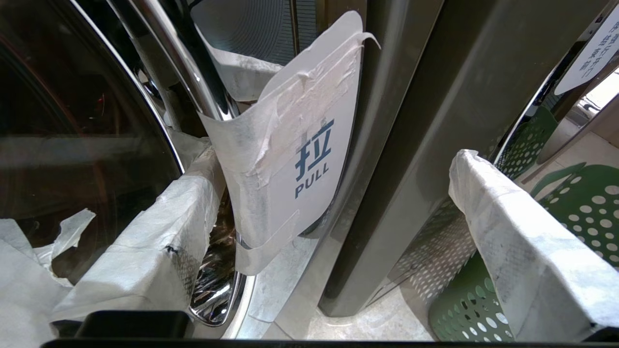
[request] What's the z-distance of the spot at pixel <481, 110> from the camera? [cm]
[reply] 23.8
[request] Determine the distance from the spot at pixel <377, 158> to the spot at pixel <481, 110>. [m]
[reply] 0.085
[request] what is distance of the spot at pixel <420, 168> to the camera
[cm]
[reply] 26.4
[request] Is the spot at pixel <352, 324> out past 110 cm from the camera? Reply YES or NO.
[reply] NO
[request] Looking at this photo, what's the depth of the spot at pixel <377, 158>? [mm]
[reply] 251
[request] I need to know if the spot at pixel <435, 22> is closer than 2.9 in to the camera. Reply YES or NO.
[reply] NO
